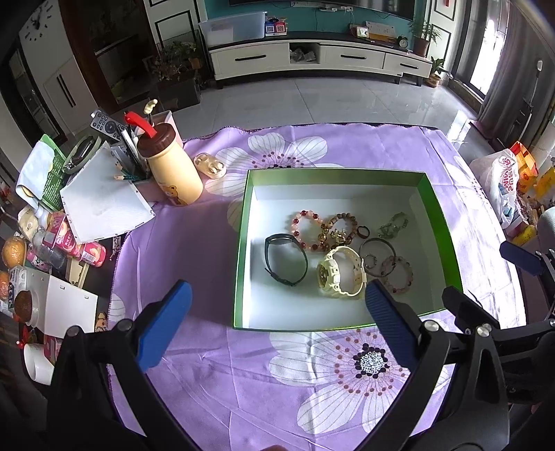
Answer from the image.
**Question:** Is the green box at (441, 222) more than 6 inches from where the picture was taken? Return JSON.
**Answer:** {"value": true}

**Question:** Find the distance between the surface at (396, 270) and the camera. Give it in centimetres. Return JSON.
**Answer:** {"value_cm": 27.1}

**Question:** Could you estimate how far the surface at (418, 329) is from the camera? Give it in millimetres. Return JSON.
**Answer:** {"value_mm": 63}

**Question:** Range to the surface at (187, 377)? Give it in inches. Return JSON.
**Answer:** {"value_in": 8.4}

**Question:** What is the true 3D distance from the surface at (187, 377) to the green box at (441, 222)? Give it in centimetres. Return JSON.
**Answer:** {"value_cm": 41.4}

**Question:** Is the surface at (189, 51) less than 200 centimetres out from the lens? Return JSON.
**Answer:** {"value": true}

